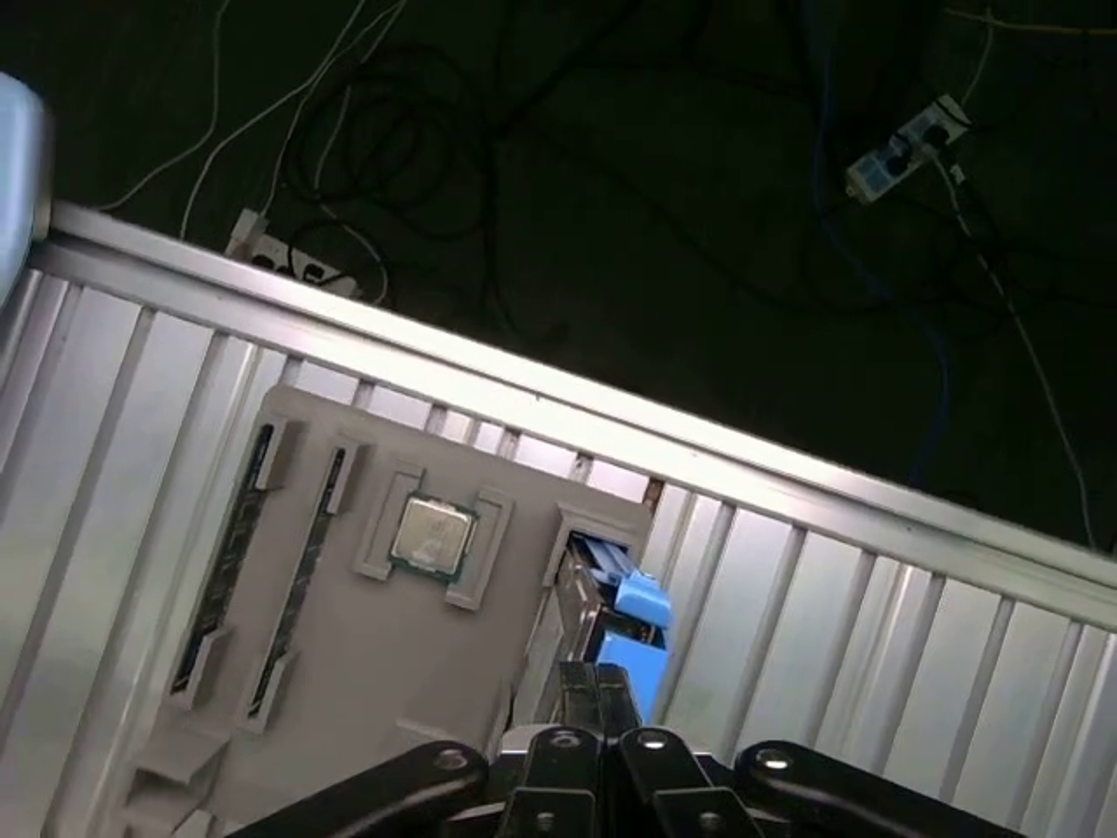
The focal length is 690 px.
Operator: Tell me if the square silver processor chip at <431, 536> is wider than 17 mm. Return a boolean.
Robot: True
